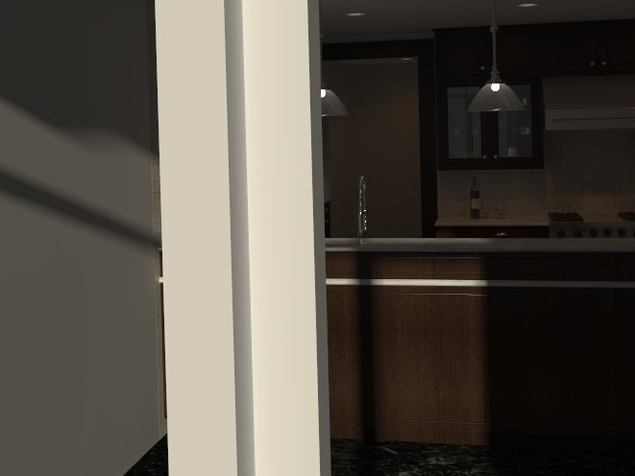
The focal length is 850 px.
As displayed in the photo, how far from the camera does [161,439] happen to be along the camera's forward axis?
4.95 m

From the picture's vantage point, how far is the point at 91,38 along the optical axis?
157 inches

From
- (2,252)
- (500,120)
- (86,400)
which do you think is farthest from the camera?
(500,120)

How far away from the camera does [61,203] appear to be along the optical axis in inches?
147

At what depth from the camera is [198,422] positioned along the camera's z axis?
0.78m

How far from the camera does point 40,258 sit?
3.58 m

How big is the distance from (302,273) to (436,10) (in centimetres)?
567

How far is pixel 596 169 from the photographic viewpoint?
24.7 ft

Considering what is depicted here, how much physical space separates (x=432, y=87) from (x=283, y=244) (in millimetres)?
7099

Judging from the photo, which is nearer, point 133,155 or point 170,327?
point 170,327

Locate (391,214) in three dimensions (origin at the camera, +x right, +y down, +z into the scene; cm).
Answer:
(100, -32, 1148)

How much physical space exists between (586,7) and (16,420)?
4884 mm

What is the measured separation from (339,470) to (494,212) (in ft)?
12.7

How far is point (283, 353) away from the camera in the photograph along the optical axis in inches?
32.4

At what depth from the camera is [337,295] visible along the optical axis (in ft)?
15.5

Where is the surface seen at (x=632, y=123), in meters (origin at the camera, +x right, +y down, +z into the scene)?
(2.56, -0.93, 6.85)

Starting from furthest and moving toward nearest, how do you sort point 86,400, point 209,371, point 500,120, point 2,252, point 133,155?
point 500,120 > point 133,155 > point 86,400 > point 2,252 > point 209,371

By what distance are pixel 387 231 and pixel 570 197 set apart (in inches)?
163

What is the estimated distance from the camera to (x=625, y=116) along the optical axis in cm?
685

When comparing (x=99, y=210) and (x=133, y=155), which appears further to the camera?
(x=133, y=155)

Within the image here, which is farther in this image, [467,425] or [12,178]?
[467,425]

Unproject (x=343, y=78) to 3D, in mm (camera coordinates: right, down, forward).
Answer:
(340, -2089, 10953)

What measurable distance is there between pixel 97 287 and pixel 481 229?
3938mm
